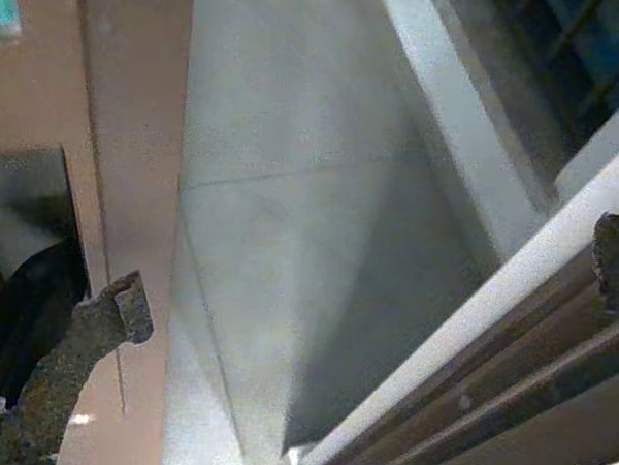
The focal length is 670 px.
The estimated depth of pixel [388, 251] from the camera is 4.5 ft.
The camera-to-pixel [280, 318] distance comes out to 4.2 ft.
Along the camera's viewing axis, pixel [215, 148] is 4.6 ft out.
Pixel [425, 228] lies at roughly 4.7 ft from the camera.
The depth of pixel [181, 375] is 3.9 ft.
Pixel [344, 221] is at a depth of 4.6 ft.
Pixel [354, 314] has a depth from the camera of 4.3 ft.
